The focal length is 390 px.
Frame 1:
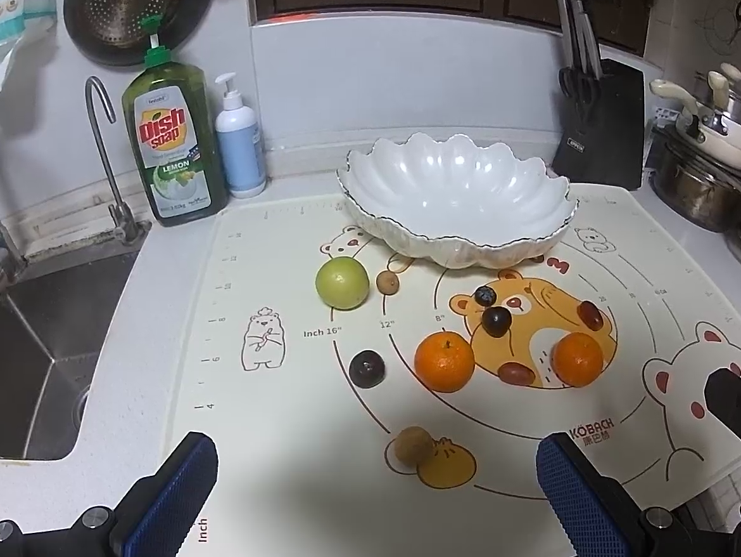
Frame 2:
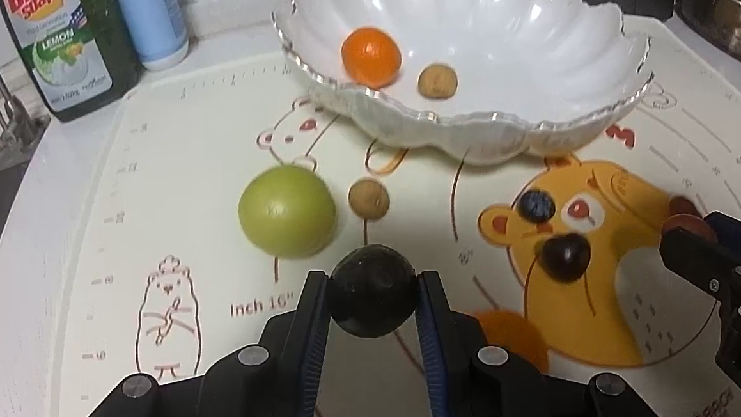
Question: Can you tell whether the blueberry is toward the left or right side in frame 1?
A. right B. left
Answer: A.

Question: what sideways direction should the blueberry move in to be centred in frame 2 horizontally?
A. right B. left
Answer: B.

